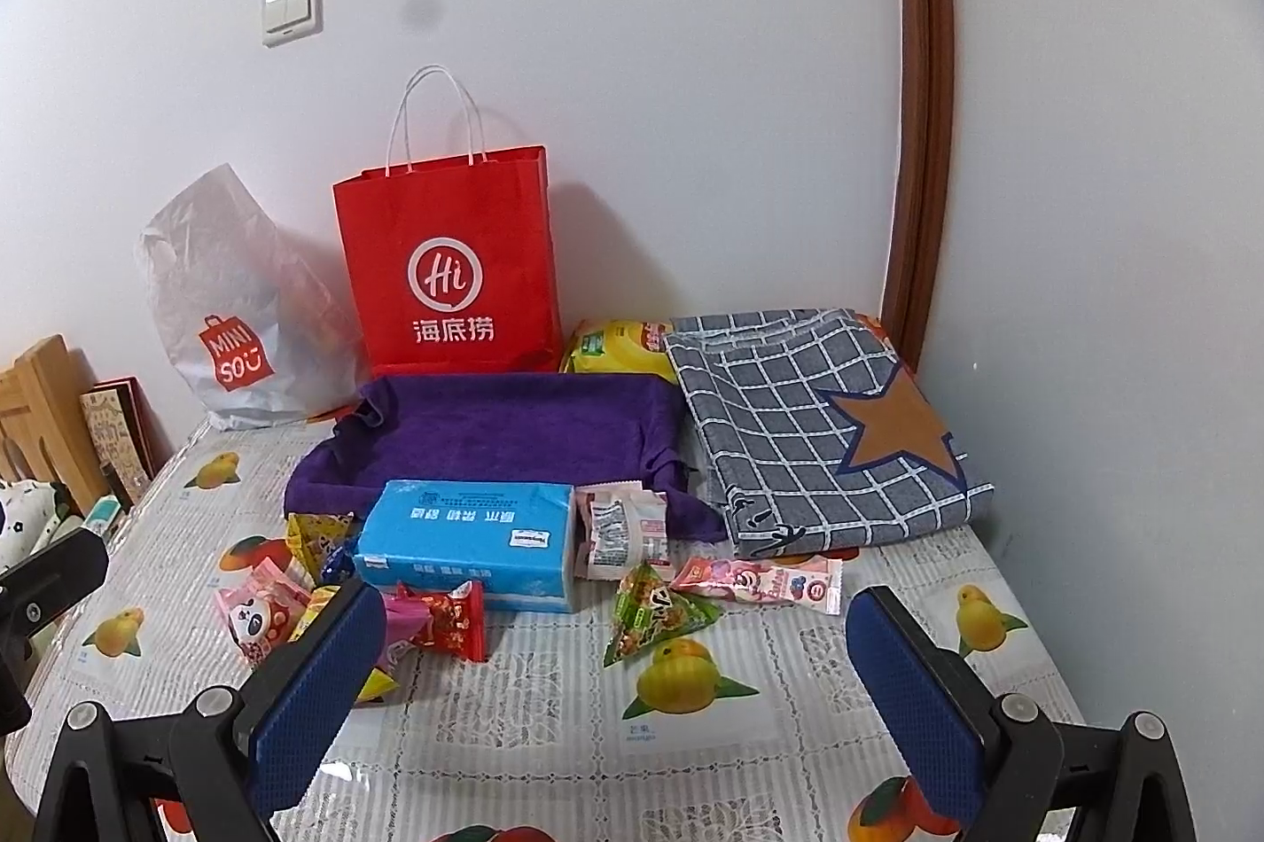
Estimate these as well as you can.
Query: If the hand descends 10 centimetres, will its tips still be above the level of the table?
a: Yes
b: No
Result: a
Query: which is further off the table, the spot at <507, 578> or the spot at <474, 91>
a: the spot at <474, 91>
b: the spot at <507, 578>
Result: a
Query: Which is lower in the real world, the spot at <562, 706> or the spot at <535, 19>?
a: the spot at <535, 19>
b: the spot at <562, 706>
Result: b
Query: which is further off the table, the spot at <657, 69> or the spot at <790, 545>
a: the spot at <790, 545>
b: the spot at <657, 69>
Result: b
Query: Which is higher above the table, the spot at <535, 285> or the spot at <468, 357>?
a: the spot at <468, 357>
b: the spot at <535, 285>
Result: b
